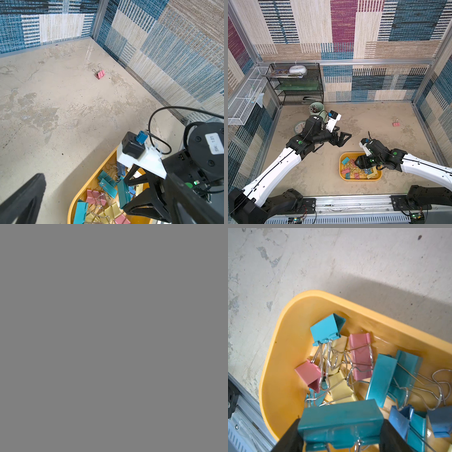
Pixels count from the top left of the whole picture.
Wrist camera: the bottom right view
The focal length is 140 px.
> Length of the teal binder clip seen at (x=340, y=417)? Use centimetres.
Probably 4.9cm.
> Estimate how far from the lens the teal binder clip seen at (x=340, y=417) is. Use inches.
It's about 3.2in away.
